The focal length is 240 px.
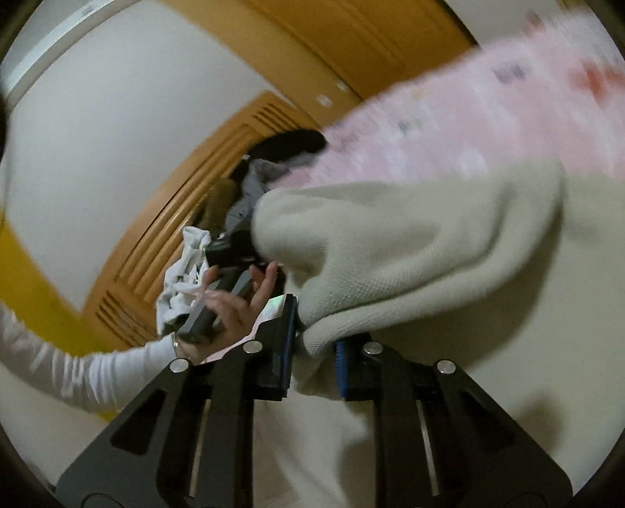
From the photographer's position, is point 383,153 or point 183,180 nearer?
point 383,153

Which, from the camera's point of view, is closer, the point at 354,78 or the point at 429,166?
the point at 429,166

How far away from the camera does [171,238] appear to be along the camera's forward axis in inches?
41.36

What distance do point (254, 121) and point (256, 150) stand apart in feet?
1.062

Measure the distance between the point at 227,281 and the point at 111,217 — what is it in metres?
1.127

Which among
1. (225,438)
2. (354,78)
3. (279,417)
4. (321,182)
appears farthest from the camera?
(354,78)

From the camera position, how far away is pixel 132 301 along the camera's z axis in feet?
3.013

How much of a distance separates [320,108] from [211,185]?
93.6 centimetres

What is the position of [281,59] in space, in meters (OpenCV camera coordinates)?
(-0.227, -1.377, 1.386)

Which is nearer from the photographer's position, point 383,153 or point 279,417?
point 279,417

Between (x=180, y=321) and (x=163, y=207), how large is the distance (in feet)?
2.153

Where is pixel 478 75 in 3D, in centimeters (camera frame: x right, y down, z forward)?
(45.3, -46.9, 41.5)

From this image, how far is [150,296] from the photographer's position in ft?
3.183

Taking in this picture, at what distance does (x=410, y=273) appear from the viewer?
91mm

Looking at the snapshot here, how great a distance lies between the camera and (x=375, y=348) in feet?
0.262

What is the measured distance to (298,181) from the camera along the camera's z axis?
38.15 inches

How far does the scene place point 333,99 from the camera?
5.150 ft

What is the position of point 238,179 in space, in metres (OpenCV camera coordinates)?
(-0.330, -0.298, 1.018)

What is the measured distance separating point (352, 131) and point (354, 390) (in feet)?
3.373

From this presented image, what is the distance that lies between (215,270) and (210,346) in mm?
102

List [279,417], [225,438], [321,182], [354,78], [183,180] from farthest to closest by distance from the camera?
[354,78] > [183,180] > [321,182] > [279,417] > [225,438]

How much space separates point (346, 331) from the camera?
0.087 meters

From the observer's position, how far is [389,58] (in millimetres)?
1175
